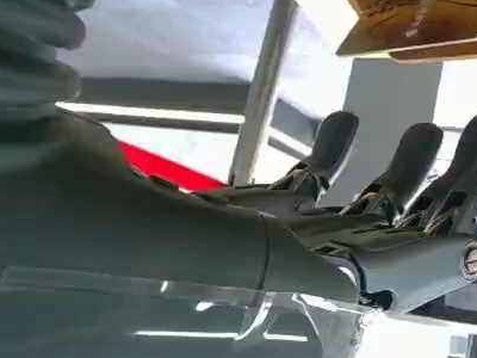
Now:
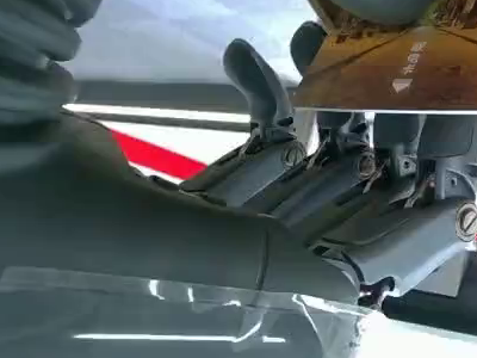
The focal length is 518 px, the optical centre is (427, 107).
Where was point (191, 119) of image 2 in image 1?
[133, 116]
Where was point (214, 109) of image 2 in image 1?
[158, 105]
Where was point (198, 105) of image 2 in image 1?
[141, 101]
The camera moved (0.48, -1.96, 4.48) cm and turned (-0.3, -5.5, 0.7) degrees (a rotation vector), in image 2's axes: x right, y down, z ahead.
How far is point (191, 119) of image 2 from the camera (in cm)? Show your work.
Same point in image 1: (133, 116)
Lens distortion: small
Corrected for the turn = (133, 116) rotated by (0.3, 5.5, -0.7) degrees = (196, 116)
Shift in x = 196 − 191 = 5 px, too small to triangulate
Estimated depth ≈ 305.1 cm
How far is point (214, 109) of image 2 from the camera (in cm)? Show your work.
Same point in image 1: (158, 105)
Lens distortion: small
Corrected for the turn = (158, 105) rotated by (0.3, 5.5, -0.7) degrees = (218, 105)
Shift in x = 218 − 214 = 4 px, too small to triangulate
Estimated depth ≈ 303.7 cm
